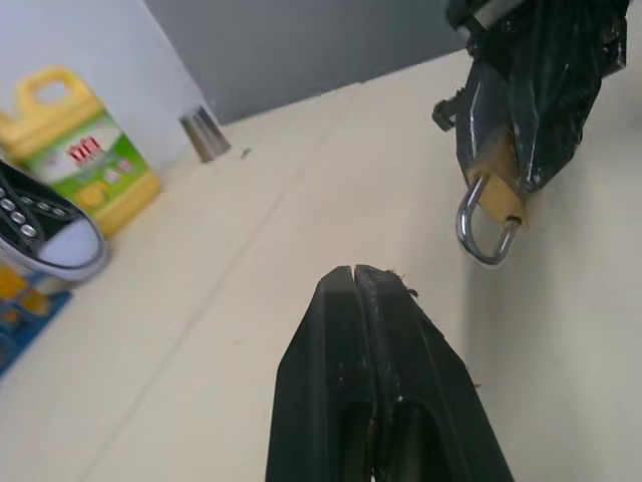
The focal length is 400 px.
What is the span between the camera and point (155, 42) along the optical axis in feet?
2.172

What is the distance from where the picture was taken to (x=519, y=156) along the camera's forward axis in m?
0.110

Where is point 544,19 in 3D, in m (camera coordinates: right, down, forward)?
(0.070, -0.070, 0.122)

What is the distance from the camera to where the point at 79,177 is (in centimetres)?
49.0

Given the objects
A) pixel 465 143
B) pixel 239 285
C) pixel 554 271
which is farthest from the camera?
pixel 239 285

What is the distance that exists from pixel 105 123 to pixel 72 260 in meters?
0.193

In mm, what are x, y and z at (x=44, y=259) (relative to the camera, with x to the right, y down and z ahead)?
(-294, 18, 417)

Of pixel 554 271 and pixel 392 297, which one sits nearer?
pixel 392 297

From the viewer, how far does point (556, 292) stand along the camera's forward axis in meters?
0.197

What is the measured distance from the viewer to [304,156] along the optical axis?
46.7cm

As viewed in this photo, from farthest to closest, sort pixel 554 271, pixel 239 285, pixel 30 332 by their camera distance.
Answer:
pixel 30 332, pixel 239 285, pixel 554 271

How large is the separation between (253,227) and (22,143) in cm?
29.3

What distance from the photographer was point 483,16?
139 mm

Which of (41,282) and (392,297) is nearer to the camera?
(392,297)

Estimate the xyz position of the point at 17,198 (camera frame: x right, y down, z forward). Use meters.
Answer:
(-0.321, -0.047, 0.414)

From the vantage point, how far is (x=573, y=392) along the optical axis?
0.525ft

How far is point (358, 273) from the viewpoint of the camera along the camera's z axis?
89 millimetres

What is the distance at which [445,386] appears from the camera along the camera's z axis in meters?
0.060

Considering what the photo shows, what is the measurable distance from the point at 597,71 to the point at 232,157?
52.2cm

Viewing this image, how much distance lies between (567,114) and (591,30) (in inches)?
1.47

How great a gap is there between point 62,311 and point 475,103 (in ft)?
1.538

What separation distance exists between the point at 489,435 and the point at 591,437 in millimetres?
127
